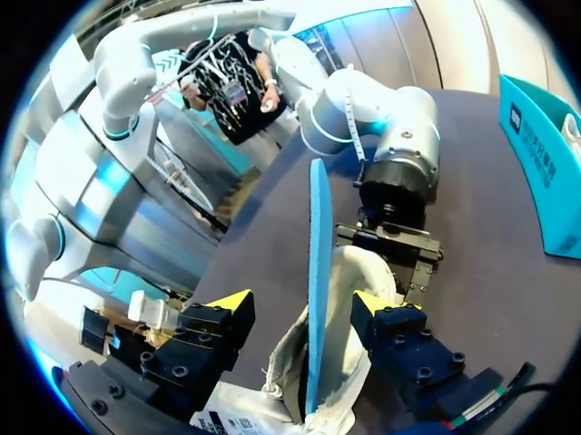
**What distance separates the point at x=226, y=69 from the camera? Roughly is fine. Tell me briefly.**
0.67 m.

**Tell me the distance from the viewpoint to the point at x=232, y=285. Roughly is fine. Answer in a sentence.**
It's about 0.34 m away.

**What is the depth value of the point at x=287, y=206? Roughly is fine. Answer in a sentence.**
I'd say 0.39 m.

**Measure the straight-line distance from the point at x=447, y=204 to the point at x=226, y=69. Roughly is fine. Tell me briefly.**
Straight line: 1.05 m.

